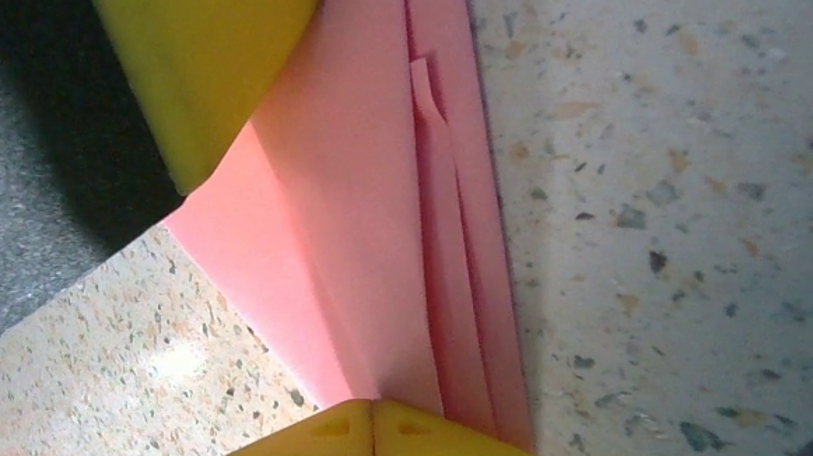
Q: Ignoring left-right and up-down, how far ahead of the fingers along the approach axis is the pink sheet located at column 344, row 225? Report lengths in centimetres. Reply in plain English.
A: 1.2 cm forward.
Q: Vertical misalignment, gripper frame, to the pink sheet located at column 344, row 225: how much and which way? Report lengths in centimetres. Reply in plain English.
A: Offset is 3.2 cm up.
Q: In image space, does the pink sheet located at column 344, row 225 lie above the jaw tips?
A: Yes.
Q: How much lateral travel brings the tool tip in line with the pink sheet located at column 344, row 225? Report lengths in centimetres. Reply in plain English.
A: Looks like 0.5 cm to the left.
